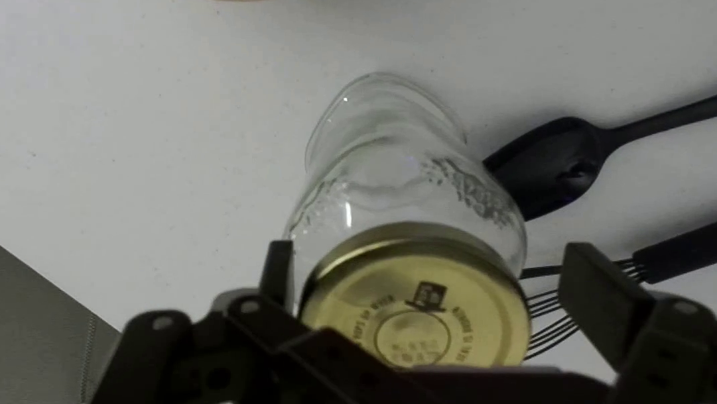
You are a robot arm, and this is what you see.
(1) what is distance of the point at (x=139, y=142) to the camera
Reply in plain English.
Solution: It's roughly 12 in from the lens.
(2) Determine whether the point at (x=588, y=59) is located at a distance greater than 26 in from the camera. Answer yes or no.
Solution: no
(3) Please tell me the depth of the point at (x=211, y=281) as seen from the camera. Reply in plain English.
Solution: 14 in or so.
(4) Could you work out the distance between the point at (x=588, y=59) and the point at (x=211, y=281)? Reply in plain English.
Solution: That's roughly 11 in.
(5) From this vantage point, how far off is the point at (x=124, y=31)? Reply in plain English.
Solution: Close to 11 in.
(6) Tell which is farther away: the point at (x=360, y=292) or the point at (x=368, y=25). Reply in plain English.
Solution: The point at (x=368, y=25) is further away.
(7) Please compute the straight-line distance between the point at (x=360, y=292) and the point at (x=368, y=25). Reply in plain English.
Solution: Somewhere around 7 in.
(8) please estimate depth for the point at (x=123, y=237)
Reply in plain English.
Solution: It's about 13 in away.
